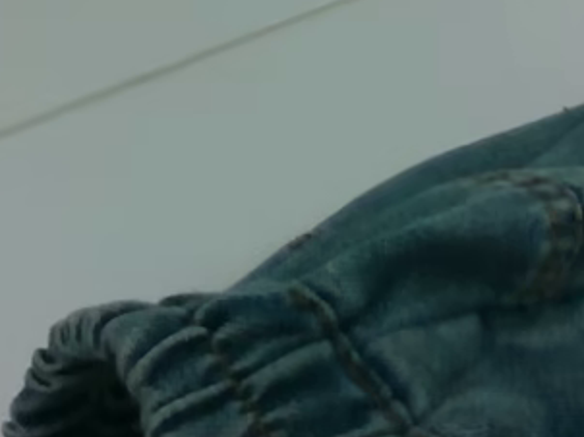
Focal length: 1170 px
closer: the surface at [265, 227] or the surface at [10, 397] ... the surface at [10, 397]
estimated depth of the surface at [14, 389] ... 27.1cm
depth to the surface at [8, 372] ... 27.5cm
measured distance the surface at [26, 76] to the surface at [8, 372] ... 13.8cm
the surface at [294, 173] depth value ... 33.4cm
estimated 3D distance, the surface at [14, 389] to the surface at [294, 173] ... 10.5cm
distance from the surface at [320, 12] to the surface at [10, 397] ... 19.5cm
